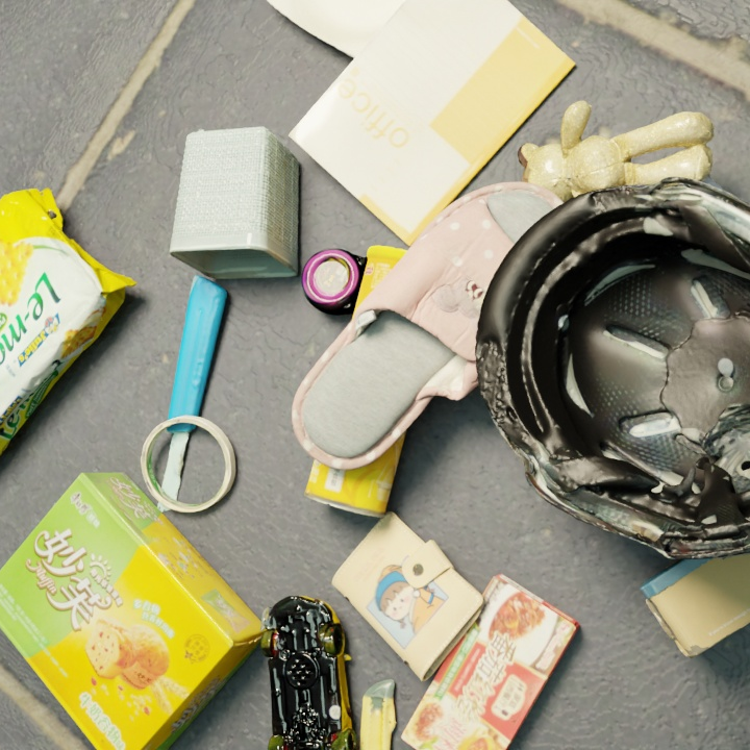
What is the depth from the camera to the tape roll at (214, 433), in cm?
85.0
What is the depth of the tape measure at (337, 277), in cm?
82.2
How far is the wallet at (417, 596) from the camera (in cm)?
77.3
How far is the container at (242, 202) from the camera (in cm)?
83.3
